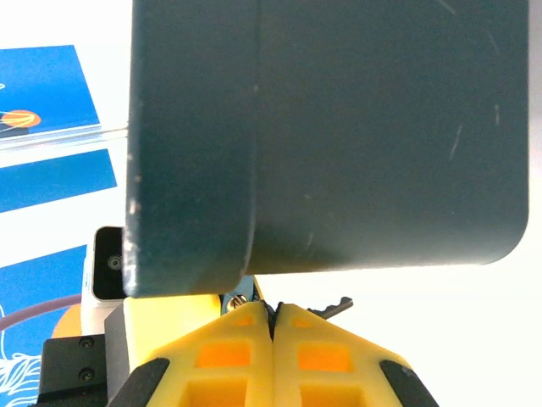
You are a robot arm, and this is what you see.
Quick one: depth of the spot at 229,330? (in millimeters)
75 millimeters
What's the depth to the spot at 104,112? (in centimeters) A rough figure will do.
70 centimeters
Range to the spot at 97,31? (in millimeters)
504 millimeters
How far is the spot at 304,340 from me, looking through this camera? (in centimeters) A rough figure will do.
7 centimeters
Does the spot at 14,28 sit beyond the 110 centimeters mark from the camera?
No
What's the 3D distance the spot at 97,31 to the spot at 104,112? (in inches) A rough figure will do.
9 inches
